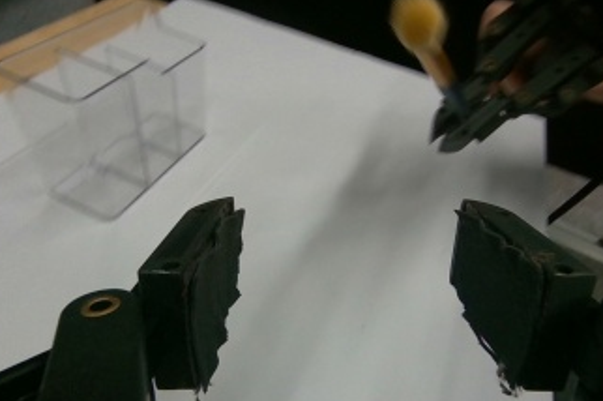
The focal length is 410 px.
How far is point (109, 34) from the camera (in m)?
0.292
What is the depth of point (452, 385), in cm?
25.4
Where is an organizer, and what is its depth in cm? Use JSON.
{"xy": [105, 96], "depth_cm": 23.8}
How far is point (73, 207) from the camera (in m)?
0.298
